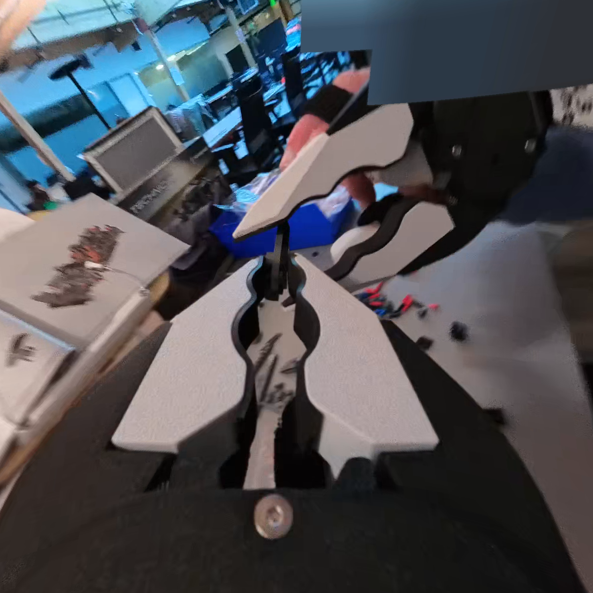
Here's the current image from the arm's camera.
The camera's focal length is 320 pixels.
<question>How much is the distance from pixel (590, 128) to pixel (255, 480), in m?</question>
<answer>0.393 m.</answer>
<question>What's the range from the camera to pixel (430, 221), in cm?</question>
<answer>17.5 cm.</answer>
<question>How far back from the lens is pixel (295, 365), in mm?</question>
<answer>449 mm.</answer>
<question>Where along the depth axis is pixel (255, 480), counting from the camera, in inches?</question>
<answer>14.3 in.</answer>
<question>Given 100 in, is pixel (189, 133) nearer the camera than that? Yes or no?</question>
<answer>No.</answer>
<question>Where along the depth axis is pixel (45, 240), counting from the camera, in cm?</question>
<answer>43.1 cm.</answer>
